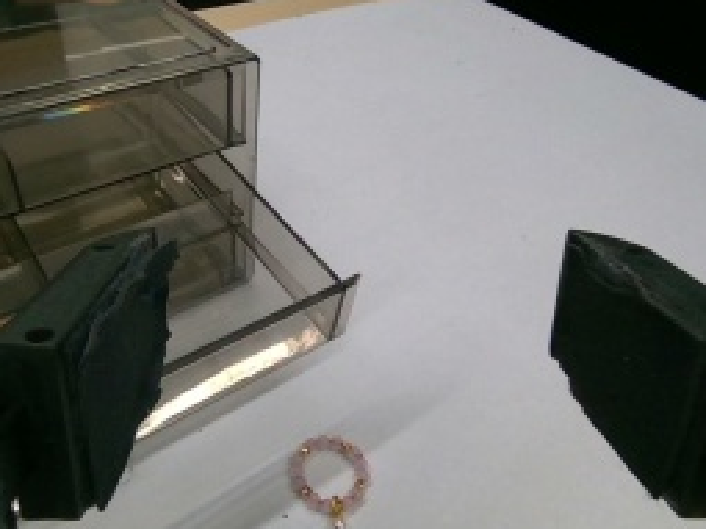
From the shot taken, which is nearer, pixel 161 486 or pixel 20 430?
pixel 20 430

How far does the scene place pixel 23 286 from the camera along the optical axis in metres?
0.187

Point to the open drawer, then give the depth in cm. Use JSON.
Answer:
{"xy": [264, 336], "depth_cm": 16.8}

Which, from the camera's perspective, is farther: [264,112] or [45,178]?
[264,112]

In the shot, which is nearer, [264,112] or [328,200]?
[328,200]

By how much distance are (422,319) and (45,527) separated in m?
0.158

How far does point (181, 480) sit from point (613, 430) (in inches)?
5.72

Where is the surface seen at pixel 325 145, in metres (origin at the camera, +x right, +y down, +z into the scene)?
(-0.017, -0.069, 0.347)

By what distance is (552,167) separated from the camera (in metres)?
0.364

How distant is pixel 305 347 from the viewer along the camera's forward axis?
194 millimetres

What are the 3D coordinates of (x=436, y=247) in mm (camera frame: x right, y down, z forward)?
(40, -8, 293)

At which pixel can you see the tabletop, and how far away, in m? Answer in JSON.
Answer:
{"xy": [568, 142], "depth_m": 0.388}

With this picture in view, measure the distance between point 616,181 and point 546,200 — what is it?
0.183ft

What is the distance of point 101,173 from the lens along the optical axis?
182mm

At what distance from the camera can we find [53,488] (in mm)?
72

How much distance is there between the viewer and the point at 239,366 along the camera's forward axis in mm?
173

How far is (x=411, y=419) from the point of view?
220mm

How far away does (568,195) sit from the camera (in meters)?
0.343

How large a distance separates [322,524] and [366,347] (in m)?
0.074
